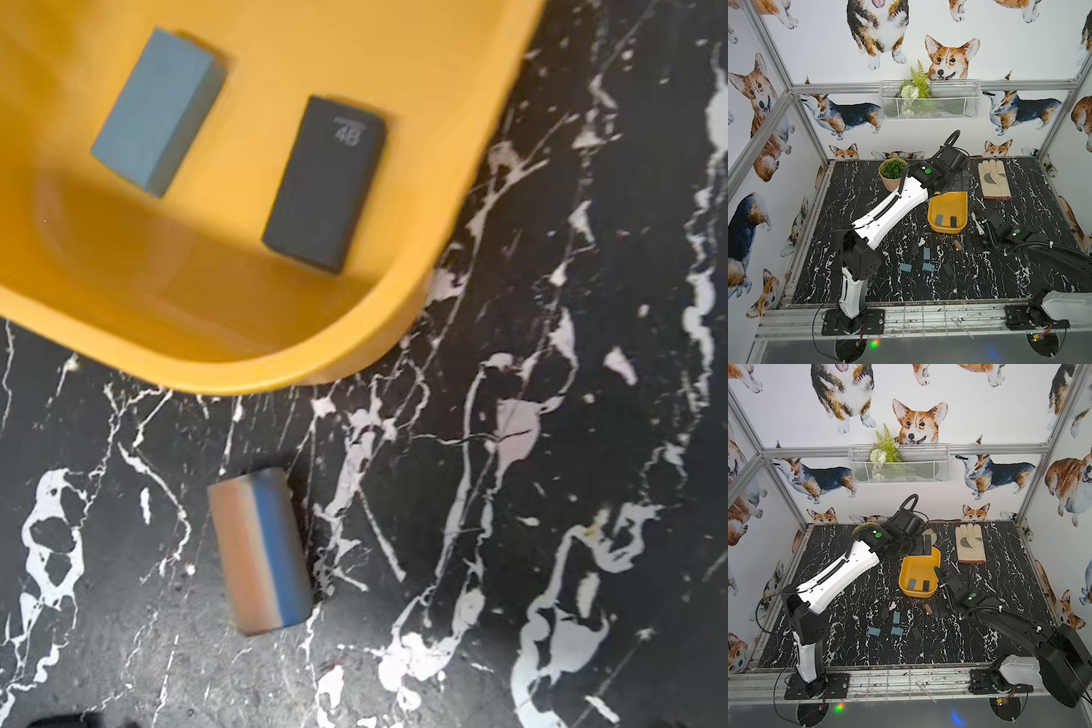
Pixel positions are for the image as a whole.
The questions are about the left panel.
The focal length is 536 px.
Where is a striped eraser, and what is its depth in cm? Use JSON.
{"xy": [261, 551], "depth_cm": 15.8}
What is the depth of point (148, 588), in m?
0.178
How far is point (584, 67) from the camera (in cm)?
16.4
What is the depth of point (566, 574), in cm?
15.9
